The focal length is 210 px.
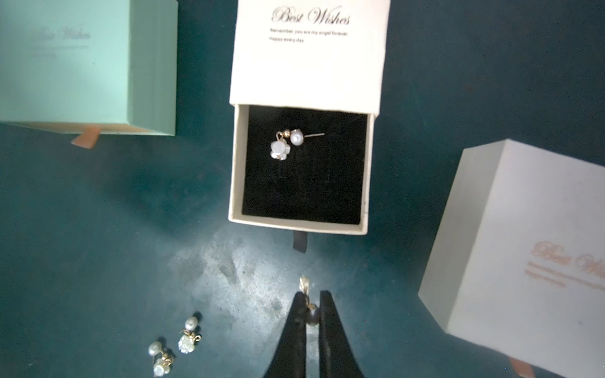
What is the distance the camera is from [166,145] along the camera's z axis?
6.38 inches

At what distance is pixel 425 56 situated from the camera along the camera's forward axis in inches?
5.53

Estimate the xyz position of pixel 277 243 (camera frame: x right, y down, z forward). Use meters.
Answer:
(-0.019, 0.038, 0.152)

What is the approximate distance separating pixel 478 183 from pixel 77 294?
29.4cm

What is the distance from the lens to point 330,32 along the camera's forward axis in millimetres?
111

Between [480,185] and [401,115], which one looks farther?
[401,115]

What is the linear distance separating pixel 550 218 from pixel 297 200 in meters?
0.125

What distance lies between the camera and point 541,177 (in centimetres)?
10.2

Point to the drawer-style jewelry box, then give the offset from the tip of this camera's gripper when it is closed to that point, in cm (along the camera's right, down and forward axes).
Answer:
(307, 52), offset (0.1, -11.6, 1.6)

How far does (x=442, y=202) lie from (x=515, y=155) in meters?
0.045

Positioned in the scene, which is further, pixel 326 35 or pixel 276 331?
pixel 326 35

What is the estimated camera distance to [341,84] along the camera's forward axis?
110mm

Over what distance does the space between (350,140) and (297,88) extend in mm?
42

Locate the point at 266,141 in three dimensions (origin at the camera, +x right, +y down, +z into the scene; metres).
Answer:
(-0.024, -0.026, 0.134)

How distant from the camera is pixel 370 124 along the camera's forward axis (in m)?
0.115

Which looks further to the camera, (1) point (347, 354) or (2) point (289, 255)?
(2) point (289, 255)

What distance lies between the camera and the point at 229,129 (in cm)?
15.6

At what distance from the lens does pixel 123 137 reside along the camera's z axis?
0.545ft
